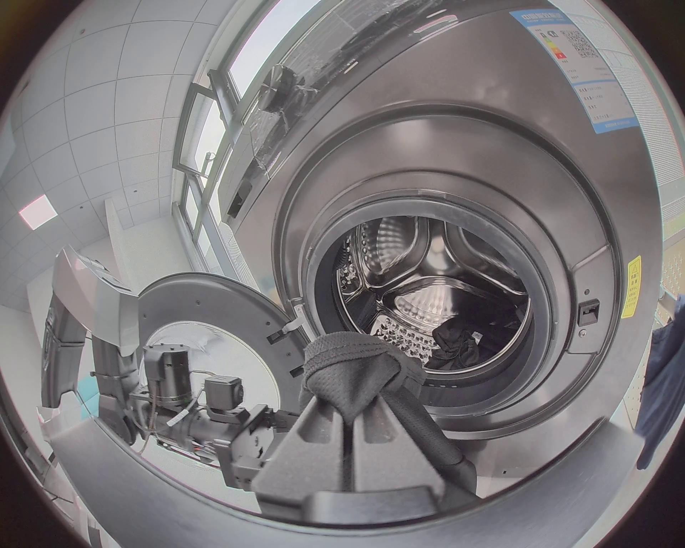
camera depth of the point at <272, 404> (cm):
29.7
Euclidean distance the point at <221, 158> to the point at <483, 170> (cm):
224.2
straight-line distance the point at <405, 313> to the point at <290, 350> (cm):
36.9
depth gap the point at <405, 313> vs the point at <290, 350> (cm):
24.1
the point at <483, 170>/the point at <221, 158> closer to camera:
point at <483, 170>
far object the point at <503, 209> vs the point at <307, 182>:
point at <307, 182>
